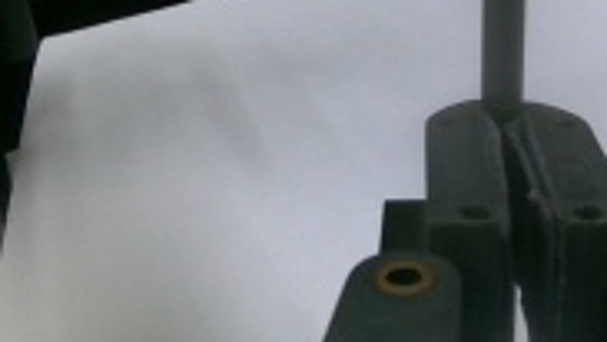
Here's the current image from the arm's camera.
What's the depth to the spot at pixel (150, 121), in inches?
15.3
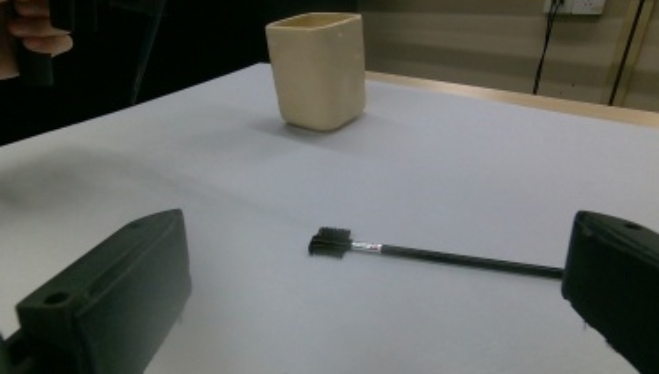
What's the depth to the spot at pixel (441, 18), in inches?
58.4
